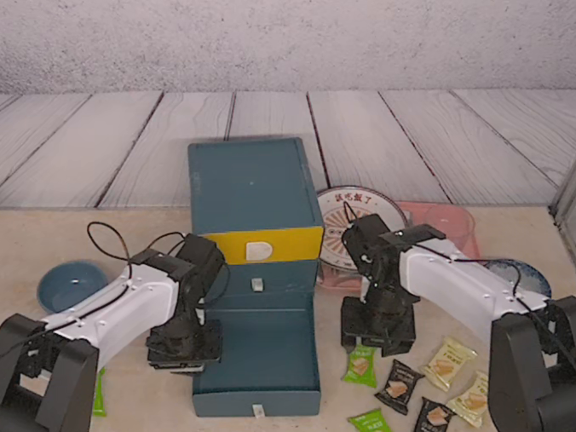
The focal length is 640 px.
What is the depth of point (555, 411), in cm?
57.9
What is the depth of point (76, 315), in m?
0.60
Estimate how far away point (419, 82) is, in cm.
107.2
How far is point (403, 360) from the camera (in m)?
1.02
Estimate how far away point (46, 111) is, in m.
1.11
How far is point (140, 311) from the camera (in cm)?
65.6
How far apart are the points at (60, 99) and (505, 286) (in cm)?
77.3
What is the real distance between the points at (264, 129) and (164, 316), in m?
0.53
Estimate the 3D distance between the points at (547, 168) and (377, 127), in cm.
34.8
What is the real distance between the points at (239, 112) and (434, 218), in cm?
39.2
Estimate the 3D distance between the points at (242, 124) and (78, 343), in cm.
67.1
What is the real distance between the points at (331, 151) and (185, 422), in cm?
55.2
